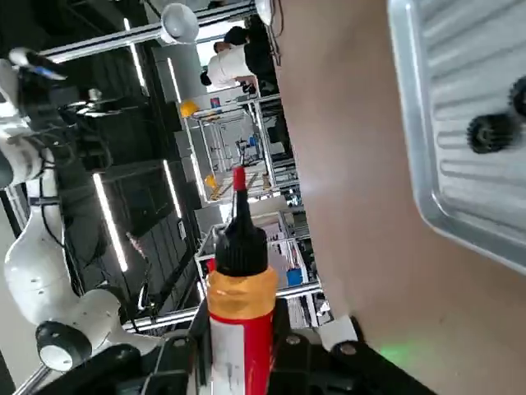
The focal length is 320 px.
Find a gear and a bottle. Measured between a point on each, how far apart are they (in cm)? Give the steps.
Gear: pixel (490, 132), depth ≈ 16.8 cm
Bottle: pixel (242, 283), depth ≈ 12.2 cm
Gap across the image ≈ 14.6 cm
Depth gap = 16.8 − 12.2 = 4.6 cm
Distance = √(gap across the image² + depth gap²) = √(14.6² + 4.6²) = 15.3 cm
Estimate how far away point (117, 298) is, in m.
0.713
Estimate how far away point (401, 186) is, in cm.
32.6
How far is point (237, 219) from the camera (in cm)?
12.5
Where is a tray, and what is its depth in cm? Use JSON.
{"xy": [459, 49], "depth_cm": 19.1}
